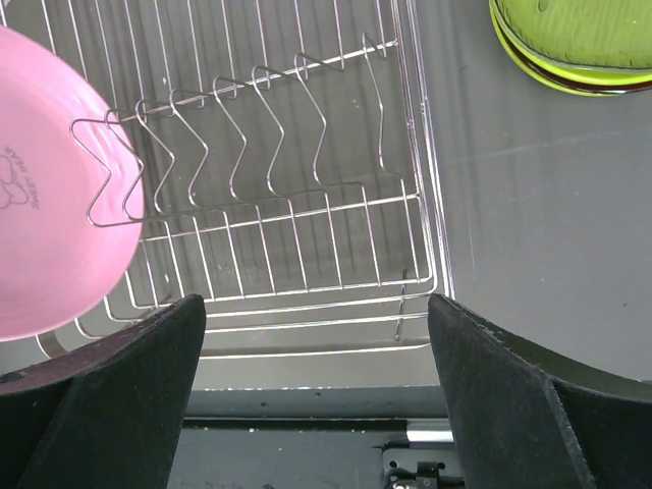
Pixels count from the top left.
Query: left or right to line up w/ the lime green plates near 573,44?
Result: Right.
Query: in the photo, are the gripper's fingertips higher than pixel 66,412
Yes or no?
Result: Yes.
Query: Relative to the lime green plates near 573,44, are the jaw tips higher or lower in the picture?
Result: Lower.
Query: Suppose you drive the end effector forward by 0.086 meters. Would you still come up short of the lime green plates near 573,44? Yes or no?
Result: Yes.
